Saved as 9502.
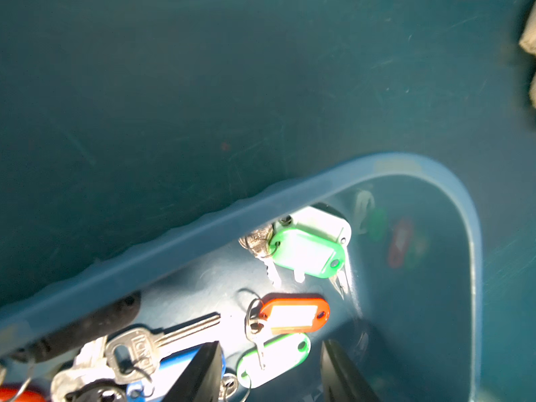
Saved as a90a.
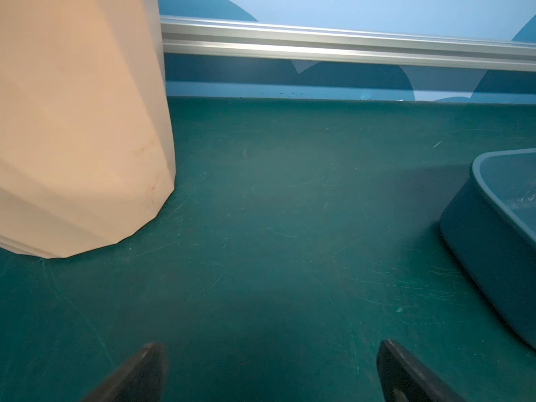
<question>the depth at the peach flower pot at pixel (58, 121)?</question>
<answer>107 millimetres</answer>
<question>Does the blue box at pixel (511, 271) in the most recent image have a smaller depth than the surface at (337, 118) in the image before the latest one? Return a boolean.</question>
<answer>false</answer>
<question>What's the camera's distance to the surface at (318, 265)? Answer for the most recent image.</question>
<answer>184 millimetres</answer>
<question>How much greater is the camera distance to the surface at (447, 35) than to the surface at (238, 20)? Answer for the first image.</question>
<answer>35 millimetres</answer>
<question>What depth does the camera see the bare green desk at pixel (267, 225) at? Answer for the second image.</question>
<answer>206 millimetres</answer>
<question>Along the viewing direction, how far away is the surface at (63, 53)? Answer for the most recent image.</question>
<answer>97 millimetres</answer>
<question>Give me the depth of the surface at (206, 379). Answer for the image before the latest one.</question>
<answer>75 millimetres</answer>
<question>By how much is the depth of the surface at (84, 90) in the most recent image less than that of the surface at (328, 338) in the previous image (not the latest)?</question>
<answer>42 millimetres</answer>
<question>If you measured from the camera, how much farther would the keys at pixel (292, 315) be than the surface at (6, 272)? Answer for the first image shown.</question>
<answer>45 millimetres</answer>
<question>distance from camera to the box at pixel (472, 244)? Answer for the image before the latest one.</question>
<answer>76 millimetres</answer>
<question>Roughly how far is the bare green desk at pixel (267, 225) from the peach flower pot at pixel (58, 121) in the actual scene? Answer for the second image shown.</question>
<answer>149 millimetres</answer>
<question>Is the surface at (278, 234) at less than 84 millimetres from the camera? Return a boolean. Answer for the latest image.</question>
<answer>false</answer>
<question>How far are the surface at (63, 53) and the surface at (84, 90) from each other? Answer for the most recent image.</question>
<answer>15 millimetres</answer>
